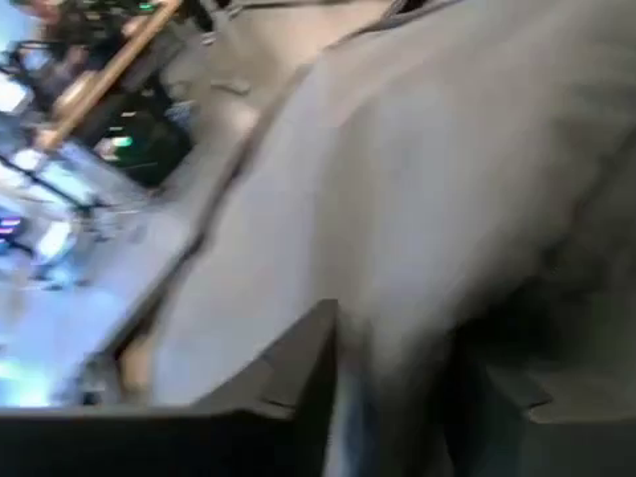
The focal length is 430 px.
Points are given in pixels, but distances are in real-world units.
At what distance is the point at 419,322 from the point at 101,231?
3.575 metres

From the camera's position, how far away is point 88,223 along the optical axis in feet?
10.765

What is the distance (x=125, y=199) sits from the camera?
3325mm

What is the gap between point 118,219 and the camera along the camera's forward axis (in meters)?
3.233

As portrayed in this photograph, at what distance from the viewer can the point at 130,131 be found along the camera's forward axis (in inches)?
115.24

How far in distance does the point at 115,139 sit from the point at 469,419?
10.594ft

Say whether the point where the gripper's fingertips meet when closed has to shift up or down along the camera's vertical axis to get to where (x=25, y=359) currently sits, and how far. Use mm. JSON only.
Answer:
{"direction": "down", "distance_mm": 778}

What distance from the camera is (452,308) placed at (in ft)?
0.268

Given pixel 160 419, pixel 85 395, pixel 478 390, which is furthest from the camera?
pixel 85 395

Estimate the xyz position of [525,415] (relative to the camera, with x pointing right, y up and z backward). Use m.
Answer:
(0.028, -0.023, -0.055)

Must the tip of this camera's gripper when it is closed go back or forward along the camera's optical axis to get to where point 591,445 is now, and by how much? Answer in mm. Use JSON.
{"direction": "back", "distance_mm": 66}

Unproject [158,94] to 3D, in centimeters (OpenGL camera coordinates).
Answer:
(-113.9, 103.0, -313.5)

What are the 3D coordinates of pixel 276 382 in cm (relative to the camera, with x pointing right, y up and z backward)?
(-0.6, -2.1, -6.3)

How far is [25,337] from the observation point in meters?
3.075

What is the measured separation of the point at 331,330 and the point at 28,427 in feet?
0.187

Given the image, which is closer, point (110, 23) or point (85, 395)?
point (85, 395)

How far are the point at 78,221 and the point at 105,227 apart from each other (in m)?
0.210

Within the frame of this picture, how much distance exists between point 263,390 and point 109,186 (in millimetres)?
3640

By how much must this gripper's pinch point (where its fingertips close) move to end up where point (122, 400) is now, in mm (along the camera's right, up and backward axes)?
(-197, -131, -297)

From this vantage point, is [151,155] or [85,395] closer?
[85,395]

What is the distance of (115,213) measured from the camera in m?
3.279

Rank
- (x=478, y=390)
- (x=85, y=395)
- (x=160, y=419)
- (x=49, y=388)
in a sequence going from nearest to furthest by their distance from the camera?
1. (x=160, y=419)
2. (x=478, y=390)
3. (x=85, y=395)
4. (x=49, y=388)

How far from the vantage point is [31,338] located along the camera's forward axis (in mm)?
3030

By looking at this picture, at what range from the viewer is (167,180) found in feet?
10.005

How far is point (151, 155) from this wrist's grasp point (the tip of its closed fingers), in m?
3.186

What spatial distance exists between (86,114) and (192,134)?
2.269ft

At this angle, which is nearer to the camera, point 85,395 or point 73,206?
point 85,395
